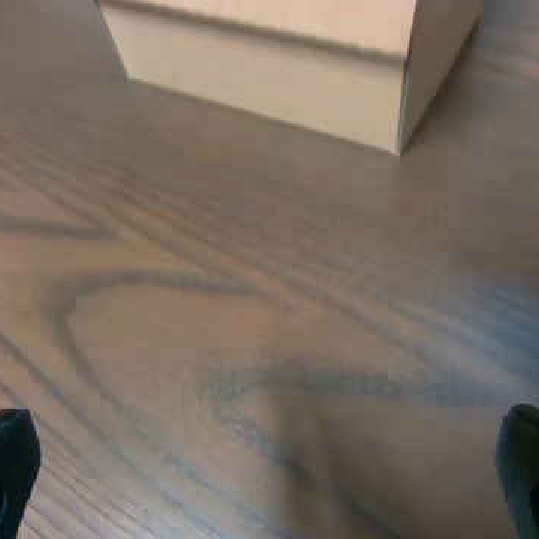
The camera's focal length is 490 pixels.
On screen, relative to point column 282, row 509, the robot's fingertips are higher.
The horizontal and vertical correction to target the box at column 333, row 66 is 3.2cm to the right and 6.2cm up.
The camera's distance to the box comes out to 22.8cm.
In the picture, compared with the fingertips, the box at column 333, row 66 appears higher.
